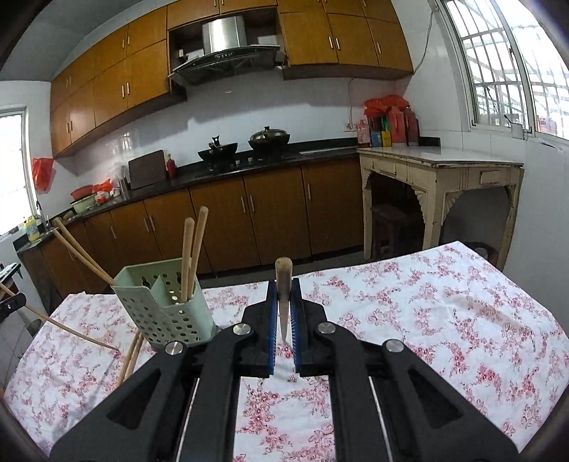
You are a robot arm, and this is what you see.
Prompt: What is the Euclidean distance between the spot at (145, 224) and the spot at (325, 99)?
(A) 0.90 m (B) 1.83 m
Response: B

Prompt: Find the distance between the spot at (325, 99) and the camera.
(A) 0.89 m (B) 0.25 m (C) 1.70 m (D) 0.47 m
Response: C

Prompt: Which has the larger distance to the camera, the spot at (145, 224) or the spot at (380, 166)?
(A) the spot at (145, 224) (B) the spot at (380, 166)
Response: A

